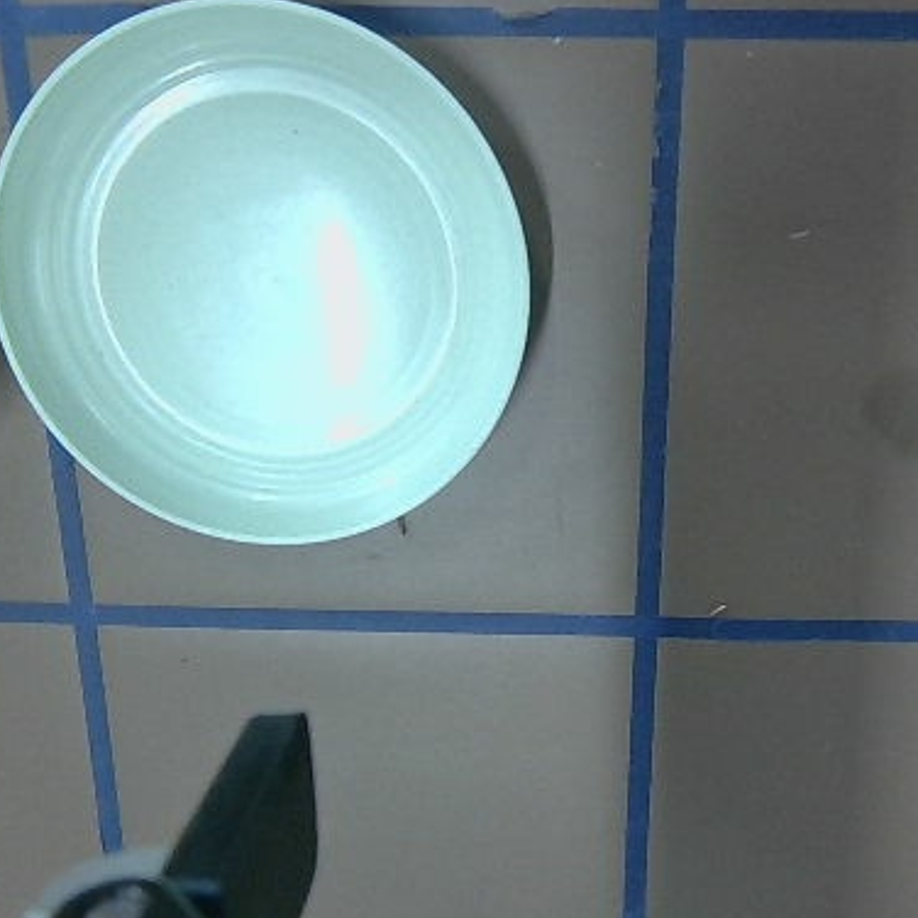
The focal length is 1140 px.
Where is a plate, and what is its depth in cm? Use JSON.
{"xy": [262, 274], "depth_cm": 42.7}
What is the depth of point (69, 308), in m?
0.426
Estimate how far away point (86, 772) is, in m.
0.506
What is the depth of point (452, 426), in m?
0.432
